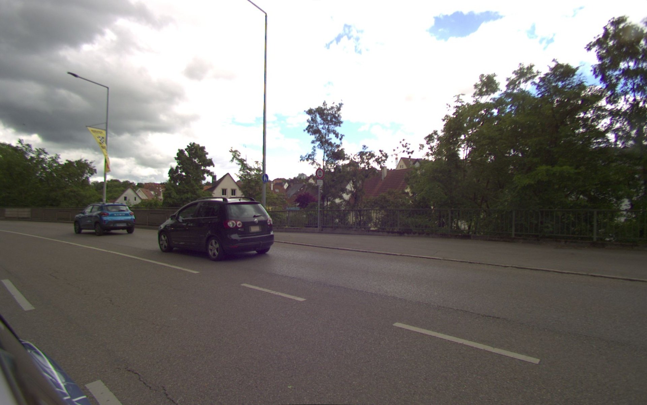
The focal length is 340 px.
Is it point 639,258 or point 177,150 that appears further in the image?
point 177,150

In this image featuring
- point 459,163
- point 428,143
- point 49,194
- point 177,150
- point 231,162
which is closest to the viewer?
point 459,163

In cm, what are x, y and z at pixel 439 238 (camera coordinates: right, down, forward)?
(507, 149, 1404)

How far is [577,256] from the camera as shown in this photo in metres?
8.64

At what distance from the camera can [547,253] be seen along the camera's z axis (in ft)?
30.9

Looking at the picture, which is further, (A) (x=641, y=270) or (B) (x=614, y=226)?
(B) (x=614, y=226)

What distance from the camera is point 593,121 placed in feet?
37.8

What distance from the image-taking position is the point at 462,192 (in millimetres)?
17278

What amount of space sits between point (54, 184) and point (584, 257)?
46767mm

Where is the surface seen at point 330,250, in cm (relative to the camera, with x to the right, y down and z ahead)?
(34, 141, 993)

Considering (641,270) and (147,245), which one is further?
(147,245)

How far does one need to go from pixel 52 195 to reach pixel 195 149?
65.0ft

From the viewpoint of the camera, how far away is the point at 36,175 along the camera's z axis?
38.7 m

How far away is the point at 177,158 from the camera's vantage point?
31.5m

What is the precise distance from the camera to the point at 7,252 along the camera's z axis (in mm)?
10791

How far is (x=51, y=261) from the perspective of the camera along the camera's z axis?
8.82m

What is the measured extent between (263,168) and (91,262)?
1965 cm

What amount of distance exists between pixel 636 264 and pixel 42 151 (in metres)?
53.5

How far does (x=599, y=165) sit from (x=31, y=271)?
1652cm

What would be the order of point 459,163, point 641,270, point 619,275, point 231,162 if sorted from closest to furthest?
point 619,275 < point 641,270 < point 459,163 < point 231,162

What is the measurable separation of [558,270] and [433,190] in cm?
937

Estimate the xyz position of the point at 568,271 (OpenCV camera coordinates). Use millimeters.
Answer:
(4895, 1331, 6584)

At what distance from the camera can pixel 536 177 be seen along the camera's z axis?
11.9 meters
